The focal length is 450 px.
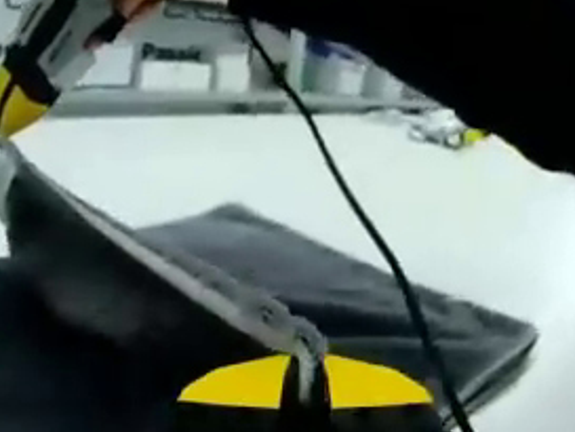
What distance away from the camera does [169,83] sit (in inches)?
98.77

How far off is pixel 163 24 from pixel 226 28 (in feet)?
1.63

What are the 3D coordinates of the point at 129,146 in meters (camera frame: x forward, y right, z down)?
(0.794, -0.296, -0.124)

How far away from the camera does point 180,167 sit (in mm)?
685

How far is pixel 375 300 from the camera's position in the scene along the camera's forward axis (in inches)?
12.63

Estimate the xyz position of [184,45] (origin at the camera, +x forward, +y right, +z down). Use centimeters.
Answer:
(282.4, -70.9, -114.0)

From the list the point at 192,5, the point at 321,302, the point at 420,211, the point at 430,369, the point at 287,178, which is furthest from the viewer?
the point at 192,5

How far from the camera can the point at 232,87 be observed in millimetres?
2769

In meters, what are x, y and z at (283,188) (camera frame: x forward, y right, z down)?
(0.633, -0.006, -0.039)

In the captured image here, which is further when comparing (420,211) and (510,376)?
(420,211)

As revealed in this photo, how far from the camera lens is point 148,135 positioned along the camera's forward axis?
2.925 feet

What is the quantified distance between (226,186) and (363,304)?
35.5cm

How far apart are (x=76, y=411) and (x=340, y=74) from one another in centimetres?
319.2

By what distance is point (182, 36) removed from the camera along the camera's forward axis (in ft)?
9.15

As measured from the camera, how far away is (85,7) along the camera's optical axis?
24.1 centimetres

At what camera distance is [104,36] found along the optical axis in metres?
0.26

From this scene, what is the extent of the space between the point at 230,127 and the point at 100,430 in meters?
0.95

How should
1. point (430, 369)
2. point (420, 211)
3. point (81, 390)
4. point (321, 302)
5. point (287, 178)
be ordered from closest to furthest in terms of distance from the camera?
point (81, 390), point (430, 369), point (321, 302), point (420, 211), point (287, 178)

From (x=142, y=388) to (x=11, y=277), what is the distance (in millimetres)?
142

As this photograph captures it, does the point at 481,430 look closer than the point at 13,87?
Yes

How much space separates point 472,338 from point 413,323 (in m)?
0.04

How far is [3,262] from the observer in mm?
293
